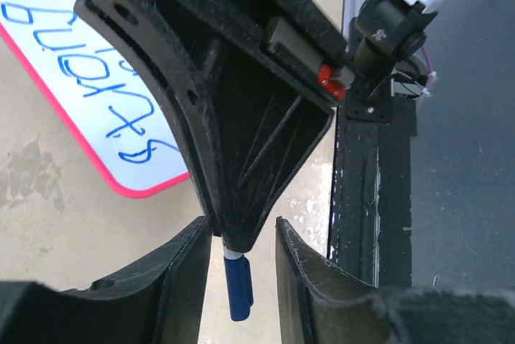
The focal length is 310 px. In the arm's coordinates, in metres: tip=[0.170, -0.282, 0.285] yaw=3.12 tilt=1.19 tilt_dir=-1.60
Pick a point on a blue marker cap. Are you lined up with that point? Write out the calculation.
Blue marker cap: at (234, 261)
Spot straight below the gripper: (241, 225)
Gap right in the picture ≈ -0.003 m
Gap up in the picture ≈ -0.016 m
Picture right, in the arm's axes = (cos(yaw), sin(yaw)) = (cos(3.12), sin(3.12)) = (-1.000, 0.022)
Picture up, in the arm's axes = (-sin(yaw), cos(yaw)) = (-0.022, -1.000)
Move = gap right × picture right + gap up × picture up = -0.003 × (-1.000, 0.022) + (-0.016) × (-0.022, -1.000) = (0.003, 0.016) m
New position = tip + move = (0.170, -0.282) + (0.003, 0.016) = (0.173, -0.266) m
Distance to move = √(0.003² + 0.016²) = 0.016 m
Lined up (within 0.02 m)? 0.016 < 0.02, so yes
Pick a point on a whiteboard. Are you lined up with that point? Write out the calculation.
Whiteboard: at (91, 86)
Spot straight below the gripper: (241, 225)
Gap right in the picture ≈ -0.151 m
Gap up in the picture ≈ 0.156 m
Picture right, in the arm's axes = (cos(yaw), sin(yaw)) = (cos(3.12), sin(3.12)) = (-1.000, 0.022)
Picture up, in the arm's axes = (-sin(yaw), cos(yaw)) = (-0.022, -1.000)
Move = gap right × picture right + gap up × picture up = -0.151 × (-1.000, 0.022) + 0.156 × (-0.022, -1.000) = (0.148, -0.159) m
New position = tip + move = (0.170, -0.282) + (0.148, -0.159) = (0.318, -0.441) m
Distance to move = √(0.148² + (-0.159)²) = 0.217 m
Lined up (within 0.02 m)? 0.217 ≥ 0.02, so no
